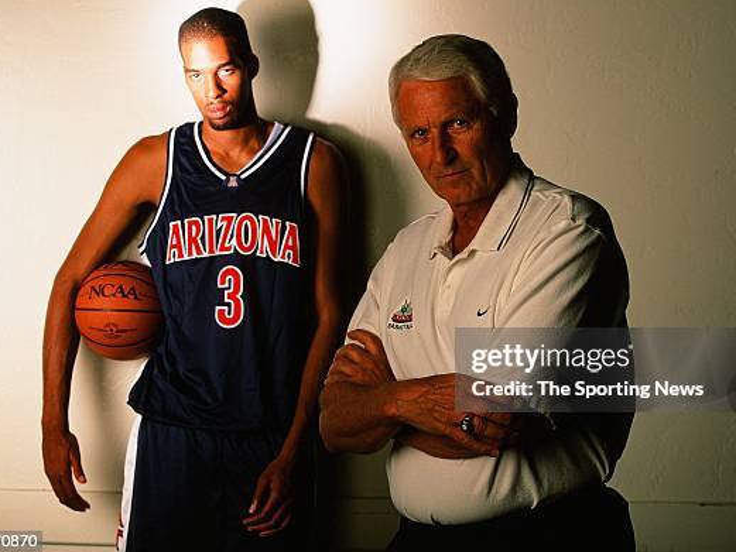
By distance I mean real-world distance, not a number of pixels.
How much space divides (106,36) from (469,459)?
175 centimetres

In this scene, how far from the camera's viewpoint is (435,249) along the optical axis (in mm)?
1553

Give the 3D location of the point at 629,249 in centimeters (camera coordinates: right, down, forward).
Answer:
(67, -7, 261)

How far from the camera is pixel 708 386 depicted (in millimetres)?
2606

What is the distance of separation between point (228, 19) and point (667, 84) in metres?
1.11

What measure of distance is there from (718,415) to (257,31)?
156 cm

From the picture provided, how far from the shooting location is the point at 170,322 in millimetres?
2407

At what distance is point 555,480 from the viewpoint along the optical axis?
4.57 feet

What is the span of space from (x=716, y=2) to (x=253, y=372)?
1.48 metres

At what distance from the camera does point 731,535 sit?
263 cm

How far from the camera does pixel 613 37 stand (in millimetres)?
2567

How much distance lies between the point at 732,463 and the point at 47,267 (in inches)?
73.9

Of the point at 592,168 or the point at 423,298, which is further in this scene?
the point at 592,168

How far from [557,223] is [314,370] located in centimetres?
109

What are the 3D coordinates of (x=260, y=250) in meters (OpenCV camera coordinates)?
(-0.25, -0.06, 2.39)

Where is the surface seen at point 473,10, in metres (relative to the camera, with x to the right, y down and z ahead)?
(0.27, -0.68, 2.58)

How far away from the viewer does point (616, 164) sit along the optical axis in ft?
8.50

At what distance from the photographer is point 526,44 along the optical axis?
257 cm

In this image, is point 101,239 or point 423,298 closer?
point 423,298

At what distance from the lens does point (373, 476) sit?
2.66 metres

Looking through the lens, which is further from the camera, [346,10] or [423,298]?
[346,10]
